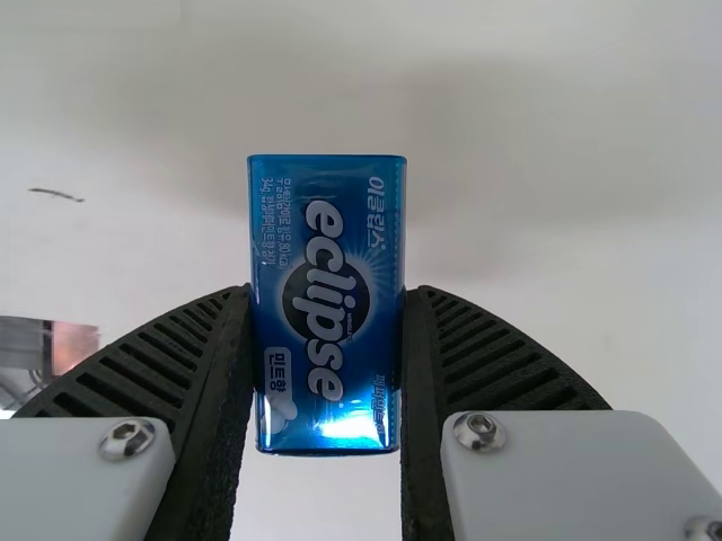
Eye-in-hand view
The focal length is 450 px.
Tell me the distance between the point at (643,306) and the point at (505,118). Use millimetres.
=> about 99 millimetres
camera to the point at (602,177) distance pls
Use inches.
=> about 7.2 inches
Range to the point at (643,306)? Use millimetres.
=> about 188 millimetres
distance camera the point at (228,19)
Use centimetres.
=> about 18.2 centimetres
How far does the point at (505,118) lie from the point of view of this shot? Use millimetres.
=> about 182 millimetres
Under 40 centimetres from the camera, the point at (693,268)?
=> yes
